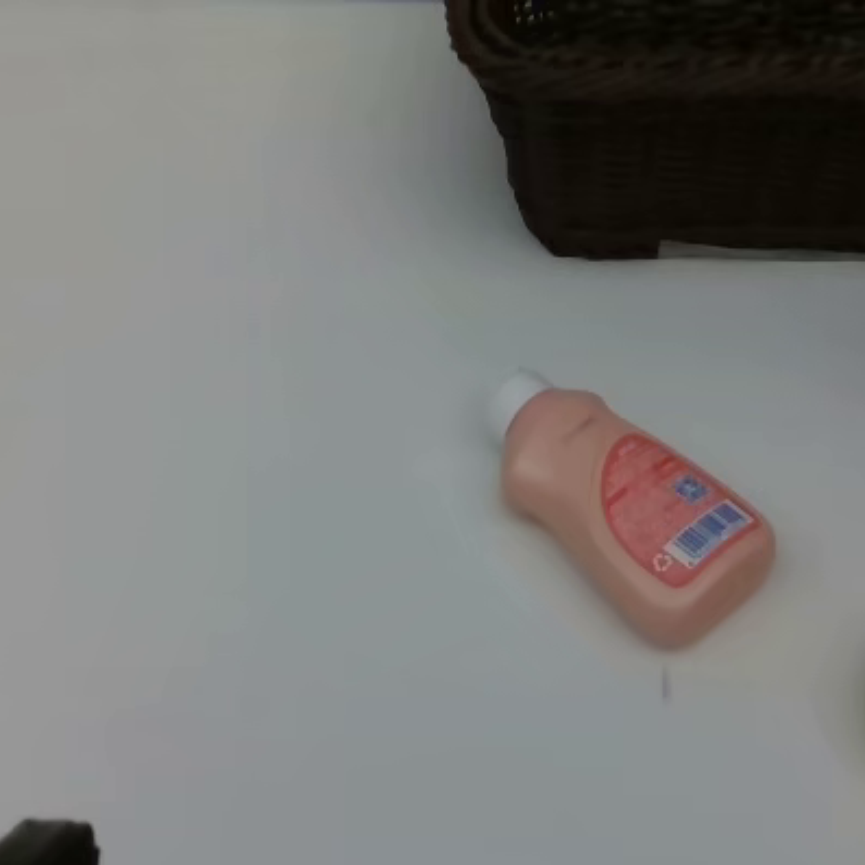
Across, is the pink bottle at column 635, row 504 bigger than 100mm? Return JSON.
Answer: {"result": false}
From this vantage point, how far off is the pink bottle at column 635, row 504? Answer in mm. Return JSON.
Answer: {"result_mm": 418}
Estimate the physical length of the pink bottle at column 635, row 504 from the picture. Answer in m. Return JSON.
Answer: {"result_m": 0.11}
